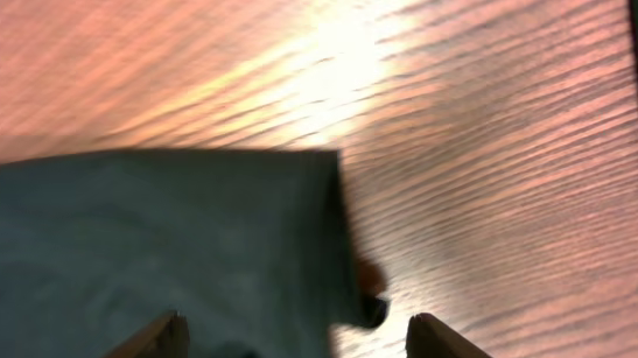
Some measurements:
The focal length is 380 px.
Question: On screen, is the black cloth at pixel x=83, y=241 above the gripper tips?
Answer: Yes.

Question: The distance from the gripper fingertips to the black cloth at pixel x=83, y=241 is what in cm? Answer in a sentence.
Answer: I estimate 19.4 cm.

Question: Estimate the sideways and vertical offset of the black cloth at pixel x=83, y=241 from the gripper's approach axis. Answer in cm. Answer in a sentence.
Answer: Move the gripper 13.4 cm to the left and 5.4 cm down.

